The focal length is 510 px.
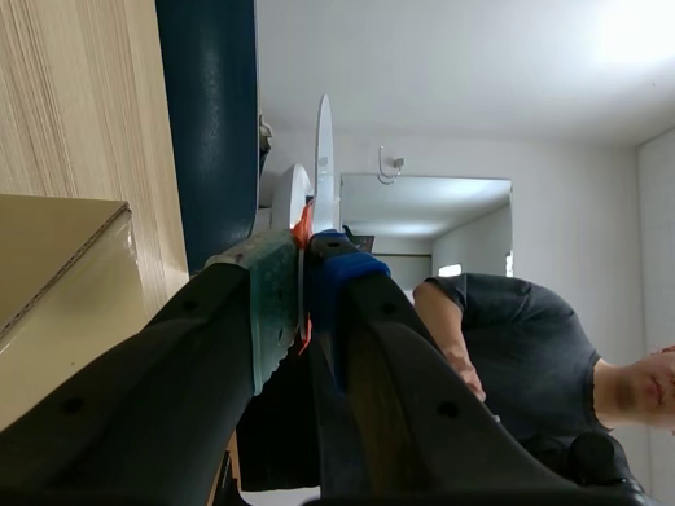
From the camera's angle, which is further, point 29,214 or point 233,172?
point 233,172

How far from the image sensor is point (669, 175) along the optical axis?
7.282ft

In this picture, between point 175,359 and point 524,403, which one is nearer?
point 175,359

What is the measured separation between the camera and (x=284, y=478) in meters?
1.063

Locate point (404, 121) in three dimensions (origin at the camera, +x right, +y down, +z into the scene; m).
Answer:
(0.316, -0.621, 2.358)

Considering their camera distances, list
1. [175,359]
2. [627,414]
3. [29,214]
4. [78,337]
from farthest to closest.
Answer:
1. [627,414]
2. [29,214]
3. [78,337]
4. [175,359]

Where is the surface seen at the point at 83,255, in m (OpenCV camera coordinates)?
(-0.069, 0.001, 0.140)

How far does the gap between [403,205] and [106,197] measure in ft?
8.636

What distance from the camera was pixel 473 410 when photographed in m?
0.068

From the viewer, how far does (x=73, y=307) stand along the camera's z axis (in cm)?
13.3

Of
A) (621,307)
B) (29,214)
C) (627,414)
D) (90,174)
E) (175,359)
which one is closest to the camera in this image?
(175,359)

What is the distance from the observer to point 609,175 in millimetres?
2466

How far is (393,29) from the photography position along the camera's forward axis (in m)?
1.586

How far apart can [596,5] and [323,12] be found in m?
0.796

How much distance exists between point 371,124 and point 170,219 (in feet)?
6.699

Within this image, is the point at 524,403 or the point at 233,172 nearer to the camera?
the point at 233,172

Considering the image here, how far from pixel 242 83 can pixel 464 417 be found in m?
0.555

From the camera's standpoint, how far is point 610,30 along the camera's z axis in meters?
1.506

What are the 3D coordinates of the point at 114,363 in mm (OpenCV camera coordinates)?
(-32, 16, 74)

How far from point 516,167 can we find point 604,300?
2.556 feet

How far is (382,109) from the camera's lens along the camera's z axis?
2.234 meters

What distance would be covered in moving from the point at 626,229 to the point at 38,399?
276.3cm

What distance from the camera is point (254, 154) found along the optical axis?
0.612 meters
